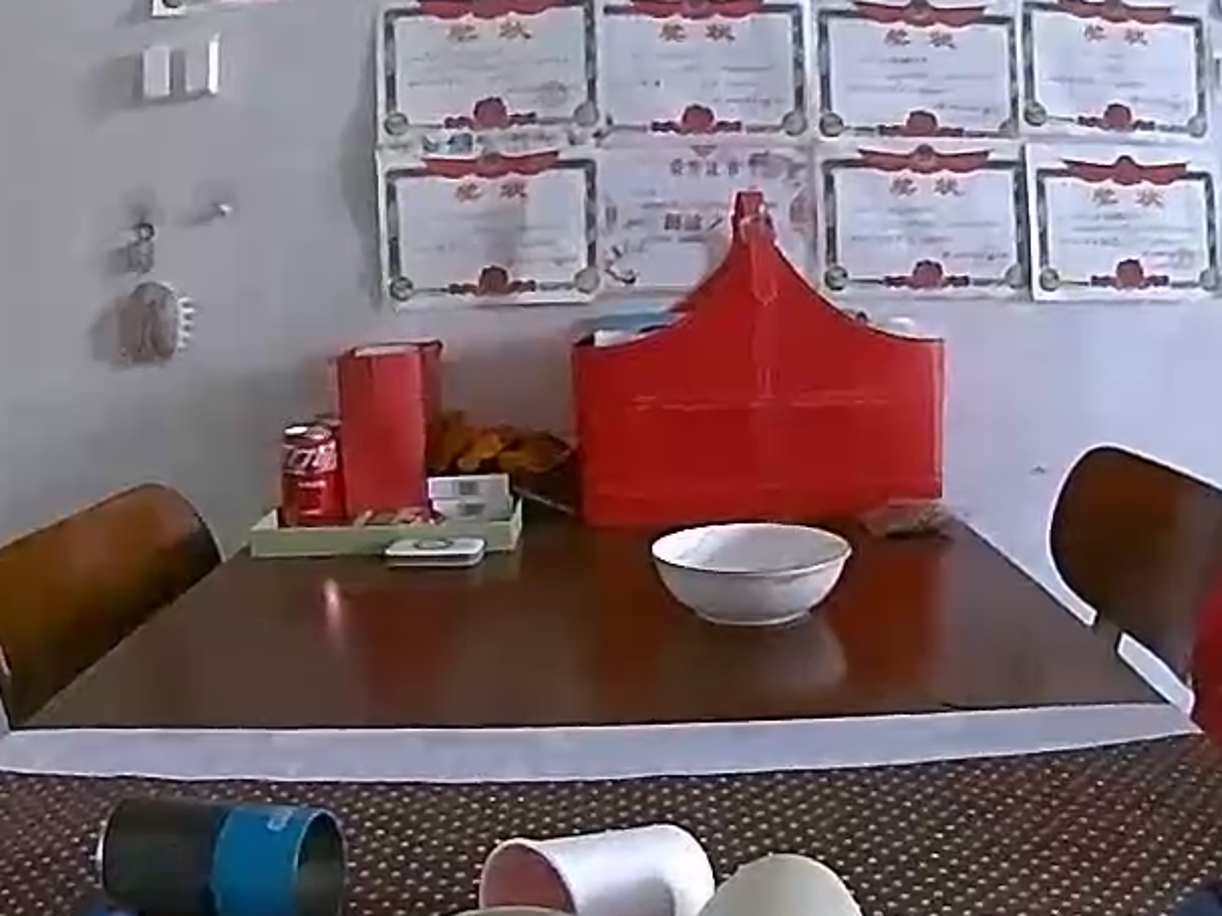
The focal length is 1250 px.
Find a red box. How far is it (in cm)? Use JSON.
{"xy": [755, 415], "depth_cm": 141.3}
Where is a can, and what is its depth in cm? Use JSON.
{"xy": [311, 478], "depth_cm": 144.3}
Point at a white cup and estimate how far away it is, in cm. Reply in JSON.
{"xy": [604, 882], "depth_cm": 53.1}
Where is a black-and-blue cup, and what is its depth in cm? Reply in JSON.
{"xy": [226, 868], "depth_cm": 55.5}
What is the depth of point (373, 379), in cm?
145.6
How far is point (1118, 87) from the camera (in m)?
1.53
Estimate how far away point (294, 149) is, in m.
1.53
